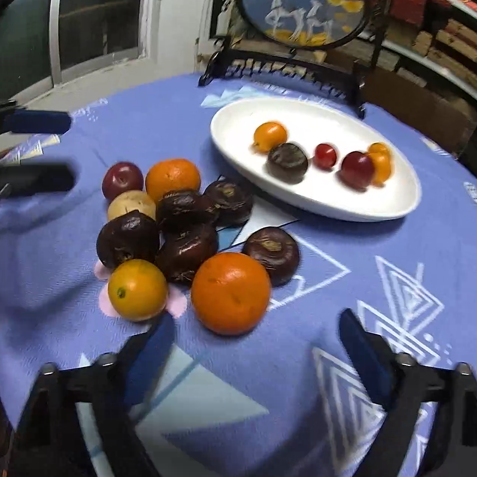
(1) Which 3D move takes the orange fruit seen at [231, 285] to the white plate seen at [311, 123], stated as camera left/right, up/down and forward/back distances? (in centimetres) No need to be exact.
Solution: 9 centimeters right, 21 centimeters up, 20 centimeters forward
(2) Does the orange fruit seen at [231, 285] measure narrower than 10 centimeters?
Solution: yep
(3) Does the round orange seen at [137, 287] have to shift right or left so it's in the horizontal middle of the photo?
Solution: right
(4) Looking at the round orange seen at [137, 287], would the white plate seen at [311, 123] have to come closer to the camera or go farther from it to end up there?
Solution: closer
